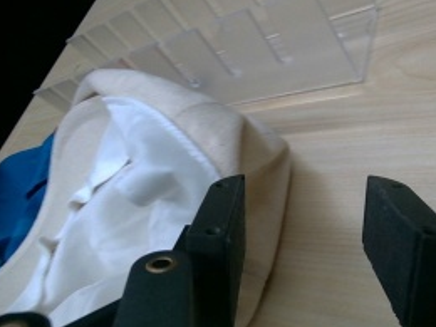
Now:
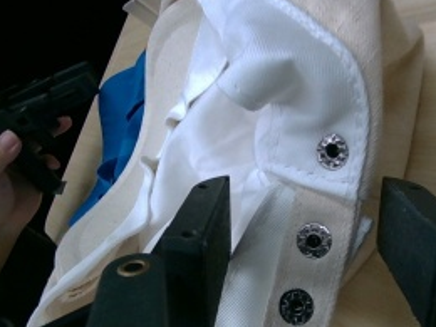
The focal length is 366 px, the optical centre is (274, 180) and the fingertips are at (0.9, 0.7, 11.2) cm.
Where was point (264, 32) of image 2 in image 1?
[154, 150]
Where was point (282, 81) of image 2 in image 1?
[169, 182]
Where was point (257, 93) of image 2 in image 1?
[146, 194]
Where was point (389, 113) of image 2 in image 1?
[262, 204]
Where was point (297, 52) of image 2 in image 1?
[177, 166]
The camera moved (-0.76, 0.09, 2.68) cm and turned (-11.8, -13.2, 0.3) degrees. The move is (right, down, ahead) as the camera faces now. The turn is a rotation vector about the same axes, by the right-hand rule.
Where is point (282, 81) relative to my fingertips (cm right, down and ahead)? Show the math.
In image 1: (169, 182)
Lens distortion: small
Without the rotation = (169, 182) rotated by (11.8, 13.2, -0.3) degrees = (255, 107)
Shift in x = 255 - 282 = -27 px
Pixels from centre = 255 - 274 = -19 px
Depth = (focal length * move right - pixels from centre * move ahead) / shift = (366 * (-0.76) - (-19) * 2.68) / (-27) = (-278.16 - (-50.92)) / (-27) = -227.24 / (-27) = 8.4 cm
Right of the camera = (x - centre x) * depth / focal length = (282 - 274) * 8.4 / 366 = 0.2 cm
Down from the camera = (y - centre y) * depth / focal length = (81 - 180) * 8.4 / 366 = -2.3 cm
From the fingertips = (right, down, depth) - fingertips = (0.2, -2.3, 8.4) - (0.9, 0.7, 11.2) = (-0.7, -3.0, -2.8) cm
Would the fingertips close on that exact spot? no
